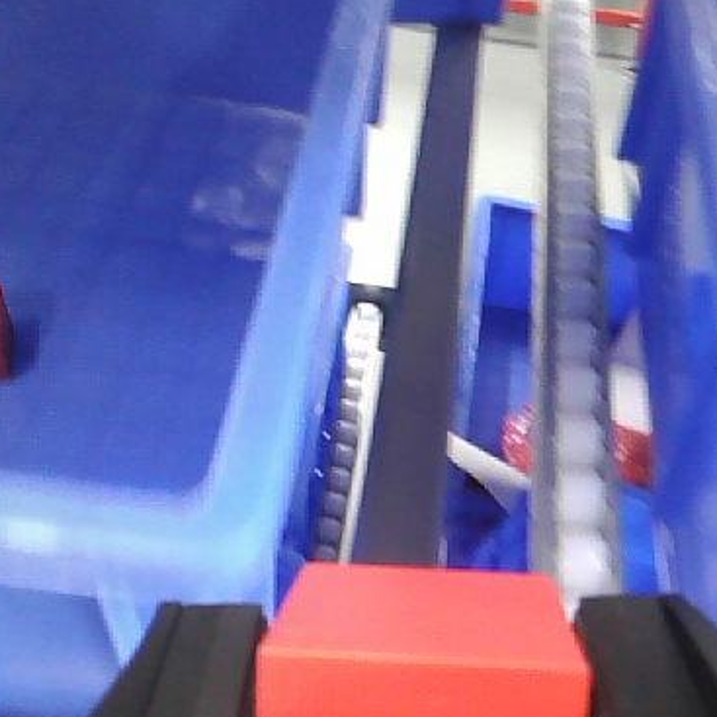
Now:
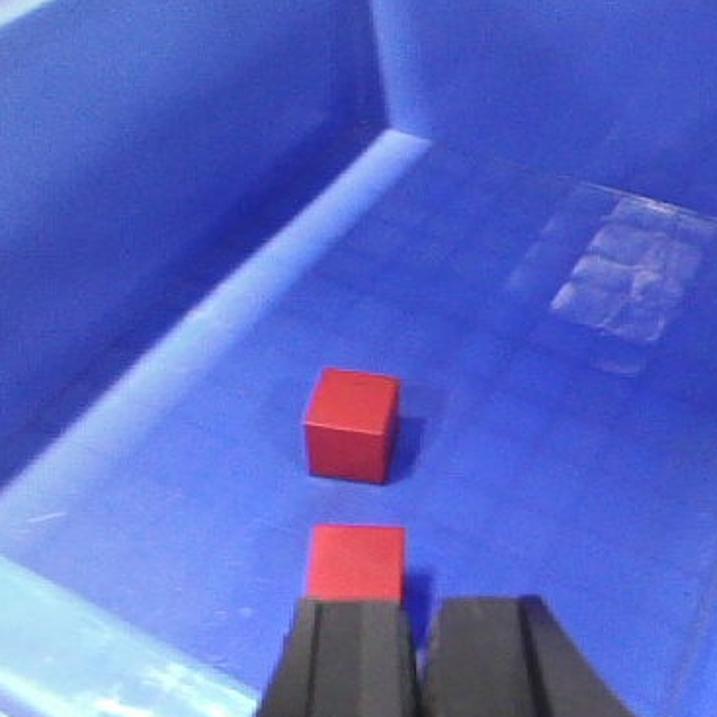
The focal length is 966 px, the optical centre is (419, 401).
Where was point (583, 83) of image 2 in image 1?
[116, 0]
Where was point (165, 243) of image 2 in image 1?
out of view
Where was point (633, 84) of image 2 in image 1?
out of view
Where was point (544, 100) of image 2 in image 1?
[85, 20]
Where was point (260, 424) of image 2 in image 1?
out of view
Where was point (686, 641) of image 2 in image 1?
hidden
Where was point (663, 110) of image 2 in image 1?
[193, 17]
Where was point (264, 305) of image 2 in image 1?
out of view
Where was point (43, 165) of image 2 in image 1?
out of view
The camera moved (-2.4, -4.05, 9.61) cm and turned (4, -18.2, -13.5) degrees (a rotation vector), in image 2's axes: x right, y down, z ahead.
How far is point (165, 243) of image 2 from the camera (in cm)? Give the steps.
Match in image 1: out of view, so can't triangulate
Estimated depth ≈ 50.6 cm
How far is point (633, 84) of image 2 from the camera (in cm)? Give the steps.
Match in image 1: out of view, so can't triangulate
Estimated depth ≈ 55.1 cm
